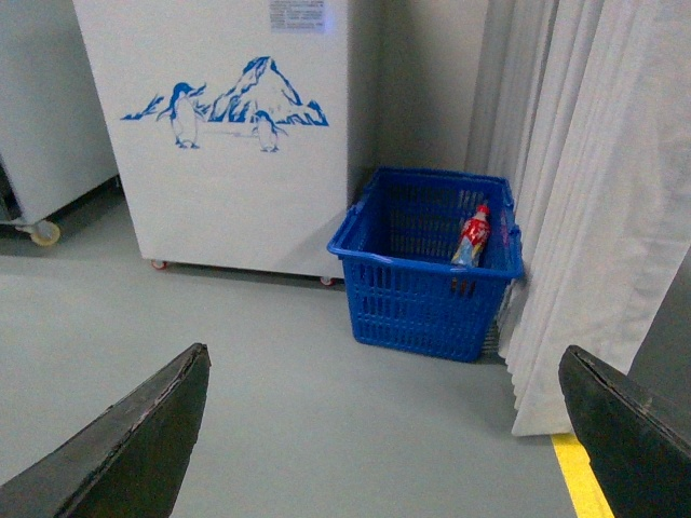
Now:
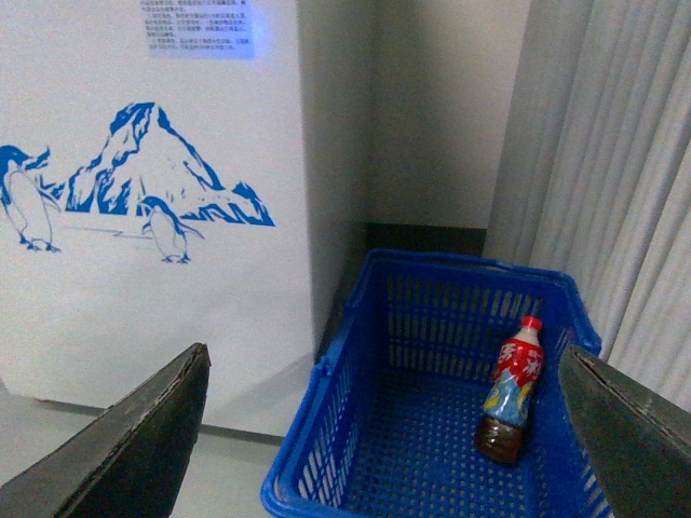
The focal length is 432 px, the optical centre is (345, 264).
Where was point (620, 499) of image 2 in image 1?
on the gripper
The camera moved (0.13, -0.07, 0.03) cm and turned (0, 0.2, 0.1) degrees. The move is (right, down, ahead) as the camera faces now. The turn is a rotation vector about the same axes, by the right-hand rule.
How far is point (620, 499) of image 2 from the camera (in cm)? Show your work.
In image 1: it moves with the camera, so can't triangulate
Depth: about 8.2 cm
